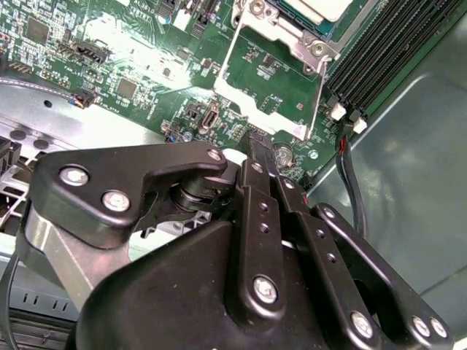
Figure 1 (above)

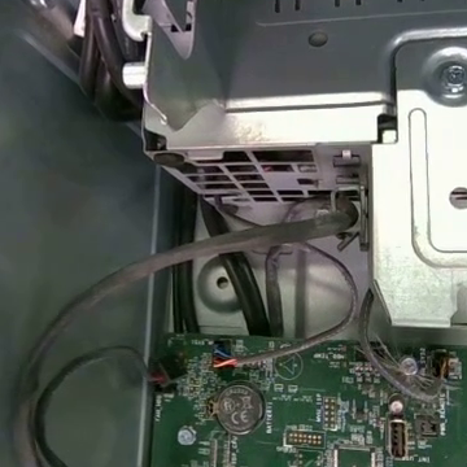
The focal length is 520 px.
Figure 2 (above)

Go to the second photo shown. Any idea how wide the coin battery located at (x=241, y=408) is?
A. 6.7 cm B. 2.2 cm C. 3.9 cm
B. 2.2 cm

